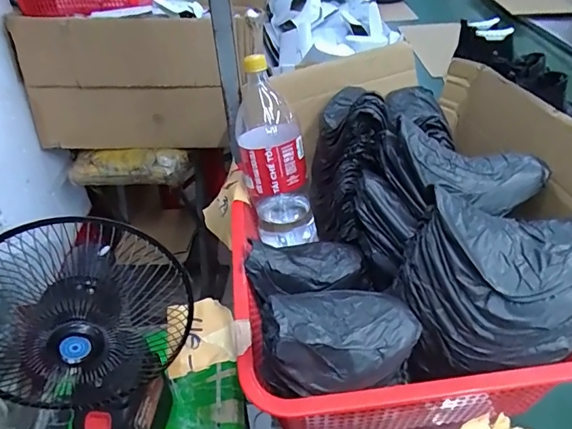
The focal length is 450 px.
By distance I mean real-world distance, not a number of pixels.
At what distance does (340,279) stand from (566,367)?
0.789ft

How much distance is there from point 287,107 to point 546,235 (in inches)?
16.34

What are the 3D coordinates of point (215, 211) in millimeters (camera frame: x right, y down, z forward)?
(-113, -5, 721)

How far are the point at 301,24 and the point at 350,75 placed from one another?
2.279 ft

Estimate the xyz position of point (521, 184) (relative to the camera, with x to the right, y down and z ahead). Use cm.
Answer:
(25.6, -3.3, 49.0)

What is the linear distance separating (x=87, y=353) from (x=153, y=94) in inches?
34.80

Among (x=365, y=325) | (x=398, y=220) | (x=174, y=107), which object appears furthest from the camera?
(x=174, y=107)

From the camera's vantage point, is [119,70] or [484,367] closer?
[484,367]

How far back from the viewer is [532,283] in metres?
0.399

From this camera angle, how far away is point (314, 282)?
1.768 feet

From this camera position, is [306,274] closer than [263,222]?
Yes

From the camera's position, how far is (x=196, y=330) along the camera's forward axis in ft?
1.661

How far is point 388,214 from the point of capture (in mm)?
527

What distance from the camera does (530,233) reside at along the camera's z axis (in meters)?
0.434

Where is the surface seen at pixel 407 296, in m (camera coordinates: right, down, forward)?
(0.120, 0.082, 0.447)

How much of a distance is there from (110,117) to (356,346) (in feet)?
3.348

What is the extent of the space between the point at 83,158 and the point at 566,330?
1.177 meters

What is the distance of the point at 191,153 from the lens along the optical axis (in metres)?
1.259

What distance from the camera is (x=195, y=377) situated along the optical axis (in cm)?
70.8

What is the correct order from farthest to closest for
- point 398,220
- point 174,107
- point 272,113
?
1. point 174,107
2. point 272,113
3. point 398,220

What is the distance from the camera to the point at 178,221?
1563 mm

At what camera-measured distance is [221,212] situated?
701mm

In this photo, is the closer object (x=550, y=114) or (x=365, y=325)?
(x=365, y=325)
